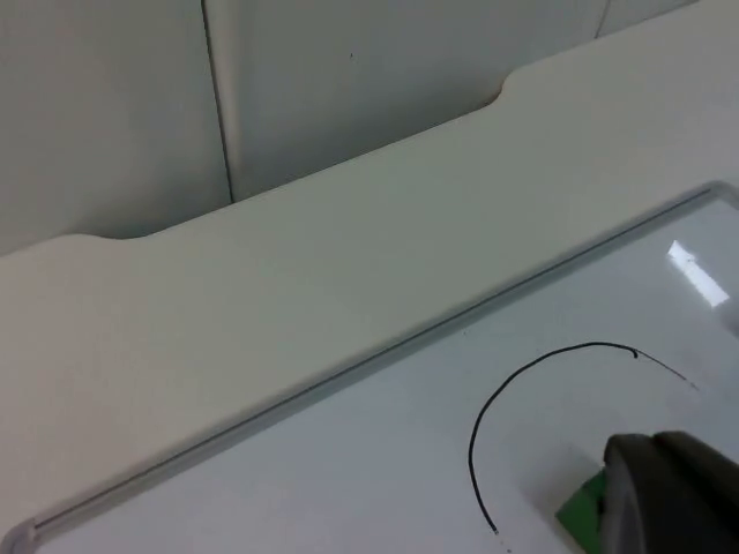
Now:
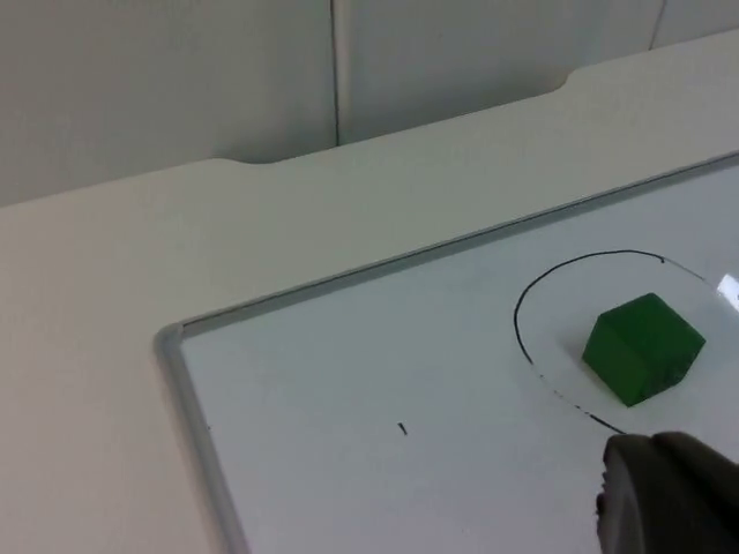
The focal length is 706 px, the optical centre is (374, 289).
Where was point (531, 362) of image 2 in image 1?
[495, 531]
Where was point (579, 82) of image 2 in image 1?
[518, 91]
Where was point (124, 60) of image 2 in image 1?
out of view
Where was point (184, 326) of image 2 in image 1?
[36, 527]
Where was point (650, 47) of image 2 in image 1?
[596, 36]
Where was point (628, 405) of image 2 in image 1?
out of view
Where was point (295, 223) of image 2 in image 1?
[183, 334]
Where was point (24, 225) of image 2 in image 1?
out of view
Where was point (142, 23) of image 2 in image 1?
out of view
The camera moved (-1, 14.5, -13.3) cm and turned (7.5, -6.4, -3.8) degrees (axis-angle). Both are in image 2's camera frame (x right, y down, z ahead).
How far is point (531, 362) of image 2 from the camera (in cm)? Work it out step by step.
Match in image 1: (495, 531)
Lens distortion: small
Without the rotation = (495, 531) rotated by (-7.5, 6.4, 3.8) degrees = (567, 659)
Shift in y = 659 - 362 = 297 px
Pixels from centre = 659 - 289 = 370 px
Depth = (focal length × move down - pixels from centre × move ahead) / shift = (706 × 14.5 - 370 × (-13.3)) / 297 = (10237 - (-4921)) / 297 = 15158 / 297 = 51.0 cm
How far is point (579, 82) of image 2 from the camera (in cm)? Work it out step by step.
Match in image 1: (518, 91)
Lens distortion: small
Without the rotation = (518, 91) rotated by (-7.5, 6.4, 3.8) degrees = (607, 196)
Shift in y = 196 - 82 = 114 px
Pixels from centre = 196 - 289 = -93 px
Depth = (focal length × move down - pixels from centre × move ahead) / shift = (706 × 14.5 - (-93) × (-13.3)) / 114 = (10237 - 1236.9) / 114 = 9000.1 / 114 = 78.9 cm
